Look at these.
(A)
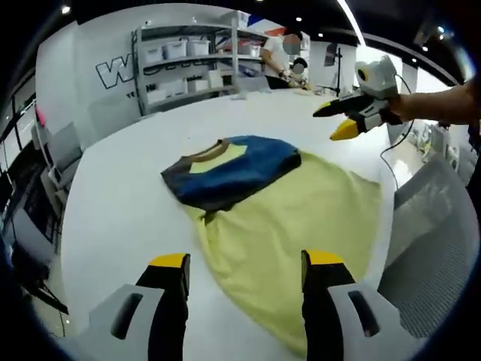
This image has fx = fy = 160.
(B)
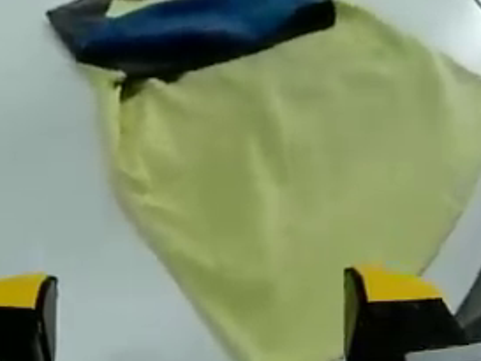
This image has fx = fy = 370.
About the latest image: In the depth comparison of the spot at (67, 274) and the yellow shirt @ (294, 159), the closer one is the spot at (67, 274).
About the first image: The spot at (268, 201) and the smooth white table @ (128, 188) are 12.5 in apart.
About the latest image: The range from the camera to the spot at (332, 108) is 11.4 in.
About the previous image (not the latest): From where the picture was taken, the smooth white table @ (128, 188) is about 12.0 in away.
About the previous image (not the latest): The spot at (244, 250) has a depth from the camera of 7.8 in.
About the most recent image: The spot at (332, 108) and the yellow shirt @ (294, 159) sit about 2.6 in from each other.
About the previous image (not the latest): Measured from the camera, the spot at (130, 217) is 9.5 in away.
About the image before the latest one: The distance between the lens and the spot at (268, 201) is 10.5 in.
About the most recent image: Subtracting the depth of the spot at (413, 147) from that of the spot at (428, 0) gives 7.7 in.
